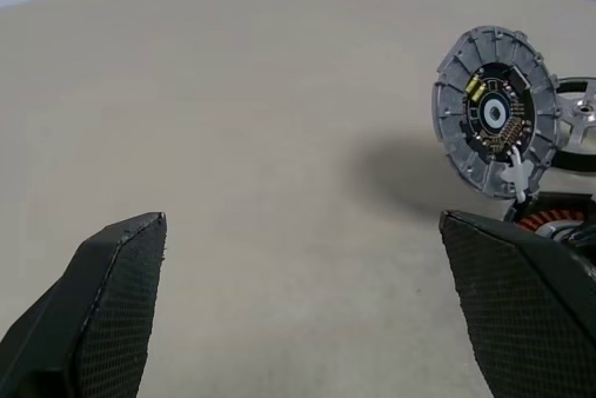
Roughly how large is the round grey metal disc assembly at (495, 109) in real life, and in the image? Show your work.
Physical size ≈ 8.3 cm
Opposite edges: (489, 196), (502, 29)
Size in the image = √((502 − 489)² + (196 − 29)²) = 168 px
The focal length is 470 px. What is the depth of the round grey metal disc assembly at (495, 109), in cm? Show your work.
Depth = focal length × physical size ÷ size in the image = 470 × 8.3 ÷ 168 = 23.2 cm
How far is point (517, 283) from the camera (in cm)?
7.4
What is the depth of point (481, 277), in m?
0.086
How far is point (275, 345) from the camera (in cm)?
20.6
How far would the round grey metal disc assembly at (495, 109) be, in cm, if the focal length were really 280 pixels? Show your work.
Depth = focal length × physical size ÷ size in the image = 280 × 8.3 ÷ 168 = 13.8 cm
